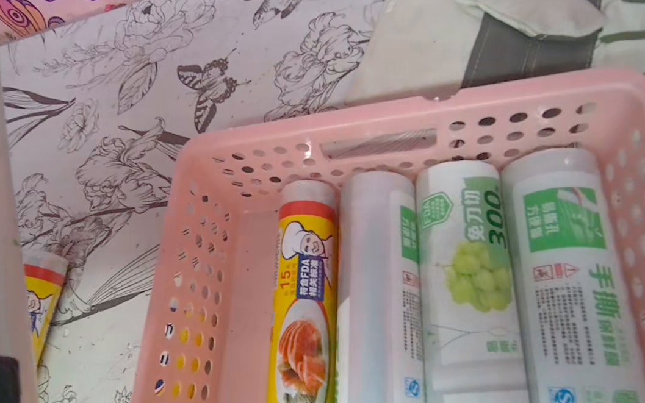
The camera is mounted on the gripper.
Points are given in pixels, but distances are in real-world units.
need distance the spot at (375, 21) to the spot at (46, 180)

about 37.0 centimetres

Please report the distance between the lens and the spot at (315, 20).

about 40.1 centimetres

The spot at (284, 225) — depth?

about 27.4 centimetres

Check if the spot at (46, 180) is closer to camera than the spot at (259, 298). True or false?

false

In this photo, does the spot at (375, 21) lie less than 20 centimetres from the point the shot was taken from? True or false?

false

